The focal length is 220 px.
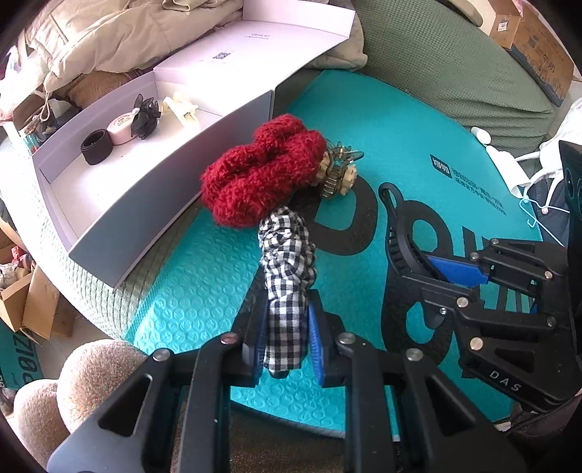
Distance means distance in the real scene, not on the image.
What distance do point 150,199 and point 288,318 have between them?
116 millimetres

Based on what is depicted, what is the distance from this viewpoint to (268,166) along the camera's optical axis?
0.424ft

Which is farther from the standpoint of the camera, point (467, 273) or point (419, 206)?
point (419, 206)

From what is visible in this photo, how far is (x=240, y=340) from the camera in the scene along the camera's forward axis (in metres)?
0.079

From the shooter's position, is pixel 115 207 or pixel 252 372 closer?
pixel 252 372

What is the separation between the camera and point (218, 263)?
0.151m

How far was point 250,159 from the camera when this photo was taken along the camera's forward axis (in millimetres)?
126

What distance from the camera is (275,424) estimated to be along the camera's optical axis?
0.341ft

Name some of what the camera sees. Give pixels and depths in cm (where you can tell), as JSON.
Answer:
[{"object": "green cushion", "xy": [447, 61]}, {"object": "black band", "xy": [96, 145]}, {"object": "cream clip", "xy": [181, 108], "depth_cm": 20.1}, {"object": "fuzzy red scrunchie", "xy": [262, 174], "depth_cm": 12.4}, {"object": "pink round case", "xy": [121, 129], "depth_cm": 19.1}, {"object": "black bow", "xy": [145, 116], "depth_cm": 19.1}]

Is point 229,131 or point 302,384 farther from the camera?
point 229,131

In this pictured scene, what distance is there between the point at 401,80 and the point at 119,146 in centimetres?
65.4

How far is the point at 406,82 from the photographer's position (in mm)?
445

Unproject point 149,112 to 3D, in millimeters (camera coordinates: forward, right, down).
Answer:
(198, -163, -144)

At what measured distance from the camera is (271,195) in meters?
0.124

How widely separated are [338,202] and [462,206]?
0.626ft

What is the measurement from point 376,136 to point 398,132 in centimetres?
5.8

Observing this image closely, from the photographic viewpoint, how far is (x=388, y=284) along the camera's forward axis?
161 millimetres

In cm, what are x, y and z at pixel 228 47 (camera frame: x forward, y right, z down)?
(22.7, -8.4, -26.5)
